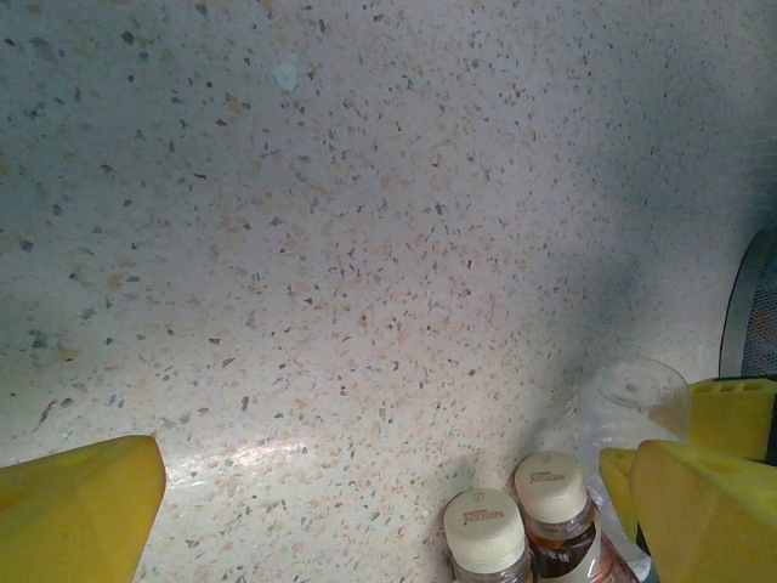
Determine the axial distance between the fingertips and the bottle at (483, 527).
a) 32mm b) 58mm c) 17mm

b

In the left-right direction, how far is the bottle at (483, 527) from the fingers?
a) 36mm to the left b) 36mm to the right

b

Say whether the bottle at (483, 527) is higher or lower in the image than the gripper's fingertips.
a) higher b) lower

b

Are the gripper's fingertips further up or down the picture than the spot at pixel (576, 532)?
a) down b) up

b

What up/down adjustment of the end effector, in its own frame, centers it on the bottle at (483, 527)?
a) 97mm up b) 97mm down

b

